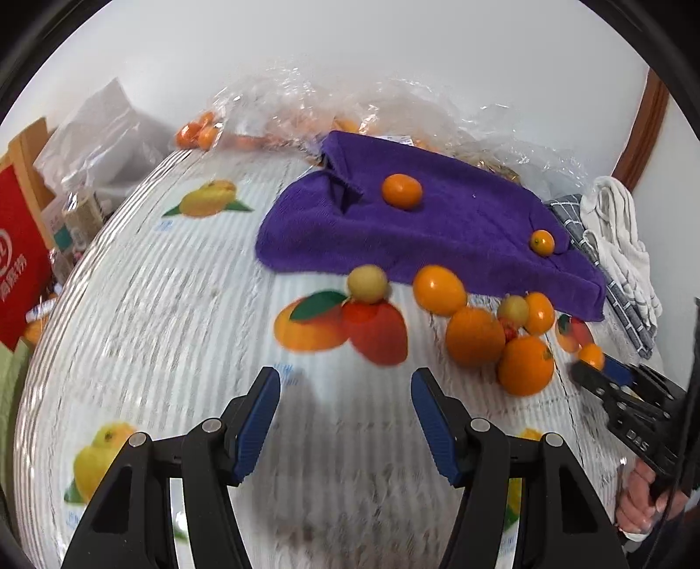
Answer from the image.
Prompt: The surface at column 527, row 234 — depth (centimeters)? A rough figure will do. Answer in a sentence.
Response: The surface at column 527, row 234 appears at a camera distance of 29 cm.

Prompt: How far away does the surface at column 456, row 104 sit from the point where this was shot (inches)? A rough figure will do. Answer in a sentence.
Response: Along the camera's viewing axis, the surface at column 456, row 104 is 12 in out.

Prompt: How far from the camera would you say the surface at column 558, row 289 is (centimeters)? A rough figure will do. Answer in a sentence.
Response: From the viewpoint of this photo, the surface at column 558, row 289 is 20 cm away.

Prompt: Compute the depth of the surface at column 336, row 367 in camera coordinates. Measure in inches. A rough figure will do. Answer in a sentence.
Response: Along the camera's viewing axis, the surface at column 336, row 367 is 6 in out.

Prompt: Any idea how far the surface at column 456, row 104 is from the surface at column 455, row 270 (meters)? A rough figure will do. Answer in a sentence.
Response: The actual distance between the surface at column 456, row 104 and the surface at column 455, row 270 is close to 0.33 m.

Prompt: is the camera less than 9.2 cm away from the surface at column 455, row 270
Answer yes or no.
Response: no

